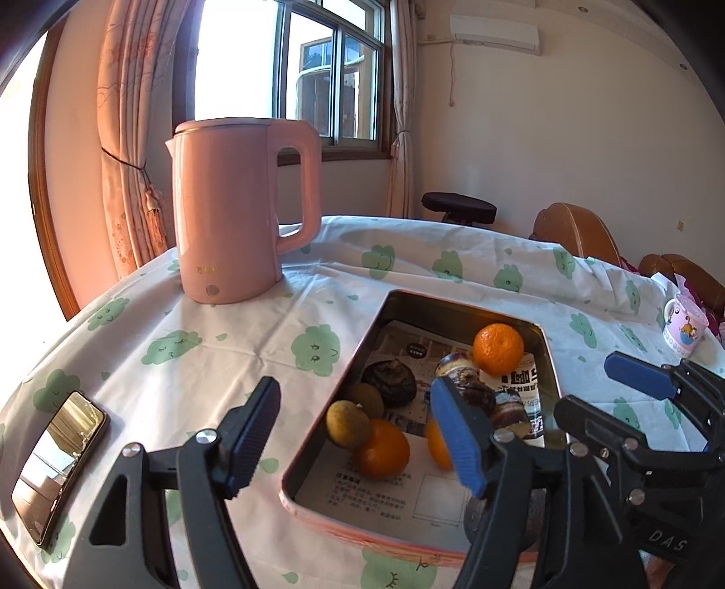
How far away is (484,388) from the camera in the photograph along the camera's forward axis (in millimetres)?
160

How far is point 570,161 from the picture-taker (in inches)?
61.03

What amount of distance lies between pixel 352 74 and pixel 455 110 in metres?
0.98

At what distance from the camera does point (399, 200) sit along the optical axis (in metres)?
2.19

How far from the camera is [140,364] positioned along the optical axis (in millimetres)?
207

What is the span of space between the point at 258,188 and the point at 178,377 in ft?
0.69

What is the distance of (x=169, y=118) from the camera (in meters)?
0.61

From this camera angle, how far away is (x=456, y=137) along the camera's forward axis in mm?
1976

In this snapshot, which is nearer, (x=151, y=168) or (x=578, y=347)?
(x=578, y=347)

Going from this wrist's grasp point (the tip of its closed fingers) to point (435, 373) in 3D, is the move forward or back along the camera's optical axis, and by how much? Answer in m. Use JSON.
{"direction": "forward", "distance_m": 0.073}

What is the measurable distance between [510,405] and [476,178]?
2.48m

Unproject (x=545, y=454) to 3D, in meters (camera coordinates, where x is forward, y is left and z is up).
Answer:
(0.063, -0.061, -0.046)

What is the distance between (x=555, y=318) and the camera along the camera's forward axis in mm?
296

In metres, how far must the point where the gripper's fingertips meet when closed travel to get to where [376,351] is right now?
0.11

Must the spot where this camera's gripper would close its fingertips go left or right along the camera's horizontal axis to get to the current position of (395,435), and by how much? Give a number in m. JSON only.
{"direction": "right", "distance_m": 0.024}

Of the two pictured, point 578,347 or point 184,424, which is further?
point 578,347

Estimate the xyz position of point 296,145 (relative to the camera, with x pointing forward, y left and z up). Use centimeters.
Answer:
(26.9, 6.6, 18.6)

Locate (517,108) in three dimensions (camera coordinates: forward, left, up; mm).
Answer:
(1564, -1375, 1702)

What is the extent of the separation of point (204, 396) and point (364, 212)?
1.98 m

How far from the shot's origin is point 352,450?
138 millimetres

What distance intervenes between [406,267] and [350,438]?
264 mm

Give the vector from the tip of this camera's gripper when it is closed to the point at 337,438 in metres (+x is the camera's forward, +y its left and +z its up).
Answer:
(0.004, 0.009, -0.033)

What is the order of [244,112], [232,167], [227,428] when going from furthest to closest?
[244,112], [232,167], [227,428]

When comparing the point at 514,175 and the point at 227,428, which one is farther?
the point at 514,175

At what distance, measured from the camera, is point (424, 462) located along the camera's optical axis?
0.509 feet

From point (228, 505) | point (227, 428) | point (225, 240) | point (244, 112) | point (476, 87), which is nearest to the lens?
point (227, 428)
